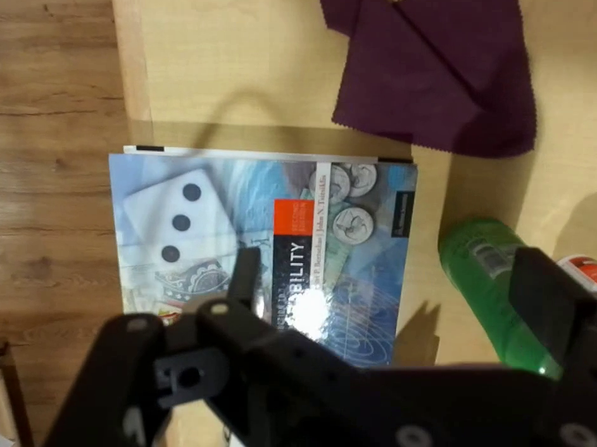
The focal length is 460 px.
**Question:** Can I get the width of the orange label at pixel x=292, y=208? Roughly is fine. Tell me briefly.
**Answer:** The real-world width of the orange label at pixel x=292, y=208 is close to 3 cm.

